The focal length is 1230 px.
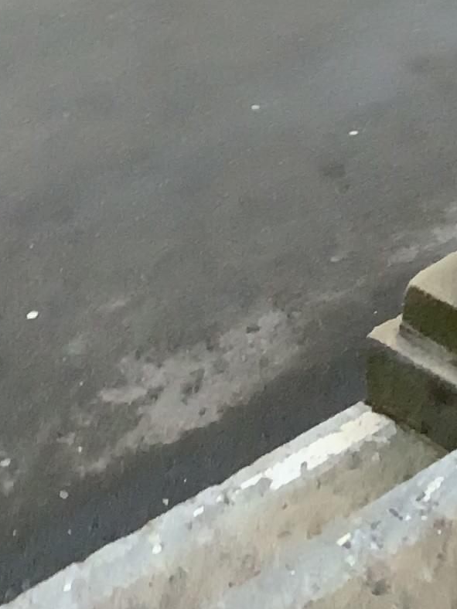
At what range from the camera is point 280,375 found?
98.3 inches

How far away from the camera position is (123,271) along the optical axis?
289 centimetres

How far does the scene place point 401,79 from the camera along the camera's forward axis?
3781 millimetres

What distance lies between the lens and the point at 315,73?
386 centimetres

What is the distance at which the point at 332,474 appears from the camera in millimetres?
2149

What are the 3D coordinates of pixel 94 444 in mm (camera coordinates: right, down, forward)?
(-256, 269, 2330)

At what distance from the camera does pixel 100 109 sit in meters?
3.71

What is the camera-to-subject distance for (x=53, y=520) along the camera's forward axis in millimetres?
2142

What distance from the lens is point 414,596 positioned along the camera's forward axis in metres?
1.70

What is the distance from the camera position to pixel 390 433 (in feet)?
7.31

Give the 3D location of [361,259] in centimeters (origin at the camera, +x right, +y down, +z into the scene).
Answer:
(31, -10, 290)
